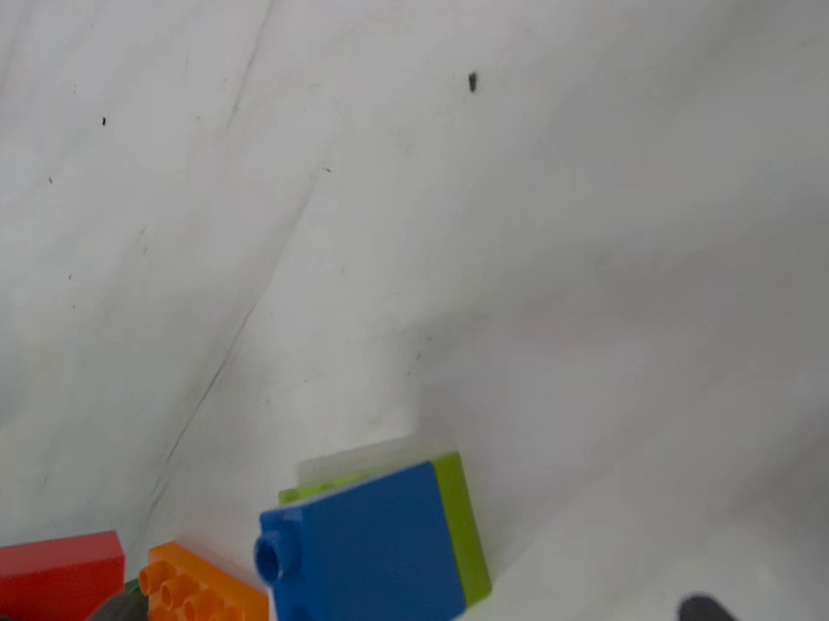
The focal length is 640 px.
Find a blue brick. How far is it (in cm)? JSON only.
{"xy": [357, 552], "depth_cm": 12.2}
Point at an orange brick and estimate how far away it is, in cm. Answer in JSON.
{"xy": [210, 616], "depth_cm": 21.2}
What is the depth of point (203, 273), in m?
0.231
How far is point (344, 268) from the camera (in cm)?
18.1
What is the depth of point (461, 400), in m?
0.154
